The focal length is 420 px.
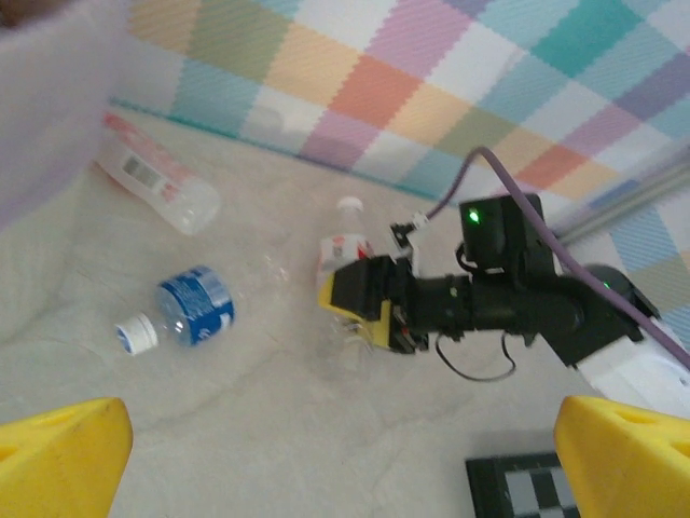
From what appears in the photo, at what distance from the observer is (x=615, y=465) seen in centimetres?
7.4

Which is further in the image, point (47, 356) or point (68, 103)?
point (47, 356)

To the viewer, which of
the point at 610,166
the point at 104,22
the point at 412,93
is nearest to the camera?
the point at 104,22

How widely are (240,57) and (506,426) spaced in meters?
0.562

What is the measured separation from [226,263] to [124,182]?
0.128 m

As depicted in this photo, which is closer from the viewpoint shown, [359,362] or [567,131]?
[359,362]

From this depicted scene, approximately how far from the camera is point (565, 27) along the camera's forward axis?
46.9cm

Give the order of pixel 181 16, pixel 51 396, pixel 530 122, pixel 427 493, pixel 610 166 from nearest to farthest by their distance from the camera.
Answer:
pixel 51 396 → pixel 181 16 → pixel 427 493 → pixel 530 122 → pixel 610 166

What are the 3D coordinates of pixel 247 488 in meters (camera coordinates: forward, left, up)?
(0.372, 0.081, -0.201)

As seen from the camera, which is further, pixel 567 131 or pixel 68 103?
pixel 567 131

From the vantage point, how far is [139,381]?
36.6 cm

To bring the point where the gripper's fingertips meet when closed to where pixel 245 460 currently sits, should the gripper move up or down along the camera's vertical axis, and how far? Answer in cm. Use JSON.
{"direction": "down", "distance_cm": 14.6}

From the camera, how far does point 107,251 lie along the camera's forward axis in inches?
15.80

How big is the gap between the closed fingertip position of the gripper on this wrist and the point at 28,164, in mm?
155

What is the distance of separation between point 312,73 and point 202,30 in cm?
12.6

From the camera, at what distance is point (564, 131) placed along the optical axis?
619 mm

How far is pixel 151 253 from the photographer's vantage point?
42.2 centimetres

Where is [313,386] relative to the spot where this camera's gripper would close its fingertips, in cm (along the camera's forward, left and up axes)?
(35.4, 2.8, -9.8)

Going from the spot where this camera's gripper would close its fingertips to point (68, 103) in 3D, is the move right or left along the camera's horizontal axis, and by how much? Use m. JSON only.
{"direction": "left", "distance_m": 0.103}

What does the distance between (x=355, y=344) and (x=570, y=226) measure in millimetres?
602

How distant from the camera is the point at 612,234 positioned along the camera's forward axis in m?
0.811

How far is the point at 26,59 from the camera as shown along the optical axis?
0.127 m

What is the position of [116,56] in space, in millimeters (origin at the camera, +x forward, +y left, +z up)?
(177, 94, 86)

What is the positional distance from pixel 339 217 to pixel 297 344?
16.6cm

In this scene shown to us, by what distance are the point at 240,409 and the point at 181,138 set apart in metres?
0.319

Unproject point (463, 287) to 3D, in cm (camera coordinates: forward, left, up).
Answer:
(37.5, -11.0, -2.4)

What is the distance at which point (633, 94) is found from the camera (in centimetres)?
56.6
